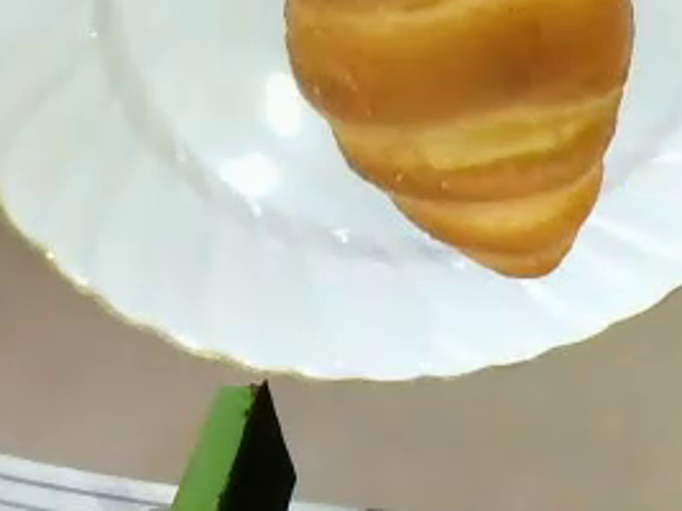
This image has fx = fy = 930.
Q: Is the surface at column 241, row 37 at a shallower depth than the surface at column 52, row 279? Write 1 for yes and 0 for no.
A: 1
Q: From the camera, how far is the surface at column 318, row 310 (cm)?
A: Maybe 25.2 cm.
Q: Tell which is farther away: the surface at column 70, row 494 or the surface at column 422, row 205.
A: The farther one is the surface at column 70, row 494.
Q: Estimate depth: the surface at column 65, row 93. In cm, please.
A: I'd say 20.3 cm.
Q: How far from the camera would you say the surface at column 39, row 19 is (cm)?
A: Somewhere near 19.0 cm.
